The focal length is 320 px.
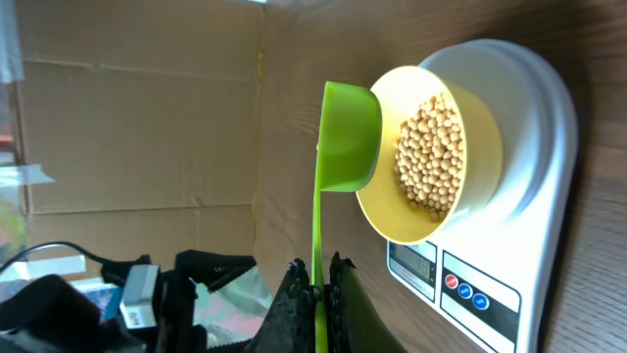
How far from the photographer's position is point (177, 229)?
958mm

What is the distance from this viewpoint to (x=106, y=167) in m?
0.86

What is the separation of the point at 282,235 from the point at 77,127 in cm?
60.8

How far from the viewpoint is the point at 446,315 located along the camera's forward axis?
26.7cm

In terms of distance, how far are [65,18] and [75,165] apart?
0.37m

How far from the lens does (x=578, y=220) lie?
0.19m

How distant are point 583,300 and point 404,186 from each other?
13.0 centimetres

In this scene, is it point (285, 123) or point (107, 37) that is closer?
point (285, 123)

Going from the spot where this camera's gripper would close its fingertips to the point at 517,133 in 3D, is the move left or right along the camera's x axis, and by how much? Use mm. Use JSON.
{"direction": "right", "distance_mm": 122}

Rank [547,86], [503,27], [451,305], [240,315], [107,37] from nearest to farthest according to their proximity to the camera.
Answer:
[547,86]
[503,27]
[451,305]
[107,37]
[240,315]

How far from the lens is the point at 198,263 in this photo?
357 mm

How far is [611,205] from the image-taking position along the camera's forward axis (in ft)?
0.57

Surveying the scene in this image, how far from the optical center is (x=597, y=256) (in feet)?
0.59

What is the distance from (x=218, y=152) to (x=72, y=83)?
402 millimetres

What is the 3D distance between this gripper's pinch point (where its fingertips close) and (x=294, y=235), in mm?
593

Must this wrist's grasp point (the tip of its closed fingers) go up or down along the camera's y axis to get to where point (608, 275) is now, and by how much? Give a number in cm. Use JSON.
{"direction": "down", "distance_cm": 2.1}

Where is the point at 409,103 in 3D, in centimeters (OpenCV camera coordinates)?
(7.7, -5.6, 24.9)

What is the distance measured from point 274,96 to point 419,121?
61.6 centimetres

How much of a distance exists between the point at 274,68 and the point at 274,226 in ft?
1.34

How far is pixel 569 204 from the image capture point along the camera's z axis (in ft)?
0.63

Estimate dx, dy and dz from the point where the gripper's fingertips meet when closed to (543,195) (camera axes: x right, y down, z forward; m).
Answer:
(0.138, -0.022, 0.091)

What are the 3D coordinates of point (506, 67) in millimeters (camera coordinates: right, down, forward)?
(119, -65, 191)

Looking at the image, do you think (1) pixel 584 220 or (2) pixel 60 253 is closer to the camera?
(1) pixel 584 220

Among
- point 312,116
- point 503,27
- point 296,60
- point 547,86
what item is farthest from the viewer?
point 296,60

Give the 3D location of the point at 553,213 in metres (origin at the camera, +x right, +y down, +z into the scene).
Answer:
(0.142, 0.023, 0.184)

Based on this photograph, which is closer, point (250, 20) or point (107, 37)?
point (107, 37)

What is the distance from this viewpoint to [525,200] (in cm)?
18.9
